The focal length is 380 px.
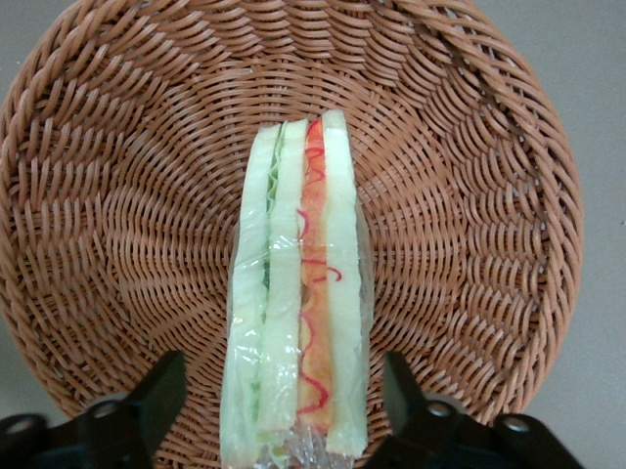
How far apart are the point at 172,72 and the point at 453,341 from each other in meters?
0.218

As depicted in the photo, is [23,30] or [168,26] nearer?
[168,26]

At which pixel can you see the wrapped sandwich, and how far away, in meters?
(293, 293), 0.138 meters

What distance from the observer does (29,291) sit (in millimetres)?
206

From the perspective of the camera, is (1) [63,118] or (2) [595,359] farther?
(2) [595,359]

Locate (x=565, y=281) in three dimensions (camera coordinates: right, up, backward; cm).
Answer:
(11.4, -1.9, -17.2)

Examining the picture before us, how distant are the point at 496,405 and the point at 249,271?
0.143 meters

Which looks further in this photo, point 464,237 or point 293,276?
point 464,237

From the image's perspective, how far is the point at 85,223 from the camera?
0.736 ft

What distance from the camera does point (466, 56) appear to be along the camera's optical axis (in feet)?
0.509

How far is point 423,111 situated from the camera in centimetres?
20.2

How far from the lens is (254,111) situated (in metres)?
0.208

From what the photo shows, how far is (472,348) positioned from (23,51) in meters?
0.310

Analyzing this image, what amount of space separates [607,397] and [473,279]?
0.134m

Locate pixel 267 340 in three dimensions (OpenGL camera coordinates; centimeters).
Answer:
(-1.7, -3.5, -13.1)

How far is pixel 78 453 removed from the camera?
94mm

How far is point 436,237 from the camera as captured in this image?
0.216 metres

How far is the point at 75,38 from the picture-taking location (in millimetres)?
167
